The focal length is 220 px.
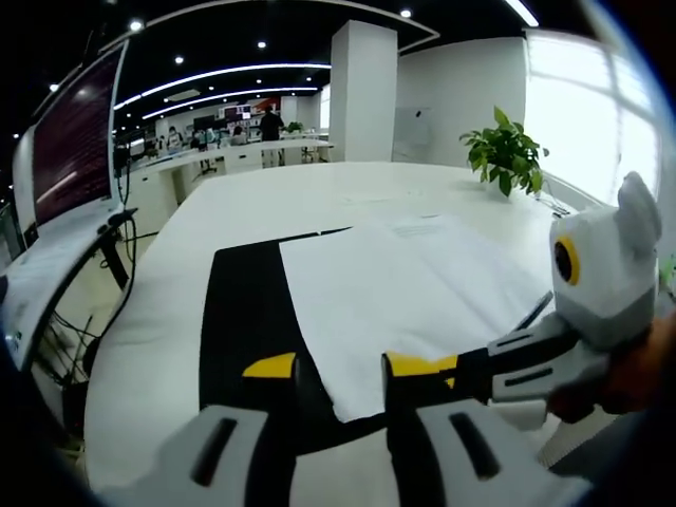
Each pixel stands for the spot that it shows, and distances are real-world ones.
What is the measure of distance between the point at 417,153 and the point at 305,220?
3343 mm

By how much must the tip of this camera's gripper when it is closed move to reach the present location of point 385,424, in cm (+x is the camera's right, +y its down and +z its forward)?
(3.1, 7.4, 1.7)

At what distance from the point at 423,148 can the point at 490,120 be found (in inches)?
49.95

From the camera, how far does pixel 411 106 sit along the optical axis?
9.703 feet

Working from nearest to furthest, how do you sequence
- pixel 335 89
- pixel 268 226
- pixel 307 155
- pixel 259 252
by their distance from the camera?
pixel 259 252, pixel 268 226, pixel 335 89, pixel 307 155

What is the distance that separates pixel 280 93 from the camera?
5.389m

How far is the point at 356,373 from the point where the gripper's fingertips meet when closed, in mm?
73

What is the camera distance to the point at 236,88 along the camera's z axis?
4491mm

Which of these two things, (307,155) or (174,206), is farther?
(307,155)

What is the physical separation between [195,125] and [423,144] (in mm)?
4968

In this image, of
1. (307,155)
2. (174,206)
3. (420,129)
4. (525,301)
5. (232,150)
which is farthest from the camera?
(307,155)

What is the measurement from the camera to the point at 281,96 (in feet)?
18.002

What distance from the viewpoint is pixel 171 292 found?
0.247 m

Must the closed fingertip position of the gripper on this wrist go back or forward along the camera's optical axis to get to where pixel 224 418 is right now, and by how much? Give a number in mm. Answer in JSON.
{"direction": "back", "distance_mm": 67}

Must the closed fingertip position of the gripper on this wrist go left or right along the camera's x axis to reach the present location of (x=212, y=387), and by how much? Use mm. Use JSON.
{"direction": "left", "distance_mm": 118}

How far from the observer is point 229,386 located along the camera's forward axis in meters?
0.152

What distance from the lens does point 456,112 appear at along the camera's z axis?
88.14 inches

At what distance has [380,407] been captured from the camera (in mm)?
144

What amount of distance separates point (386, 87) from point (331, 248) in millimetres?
3020

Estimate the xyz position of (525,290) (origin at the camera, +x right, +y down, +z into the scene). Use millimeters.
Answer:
(270, 55, 239)

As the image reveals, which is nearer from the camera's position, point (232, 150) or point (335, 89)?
point (232, 150)

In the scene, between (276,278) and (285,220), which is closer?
(276,278)

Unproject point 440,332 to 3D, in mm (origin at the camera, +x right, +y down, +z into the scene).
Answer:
(103, 81, 202)

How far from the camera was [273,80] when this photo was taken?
15.631 feet

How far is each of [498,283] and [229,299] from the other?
0.361m

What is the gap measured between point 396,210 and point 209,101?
23.866ft

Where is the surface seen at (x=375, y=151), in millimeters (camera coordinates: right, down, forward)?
(478, -1399, 2809)
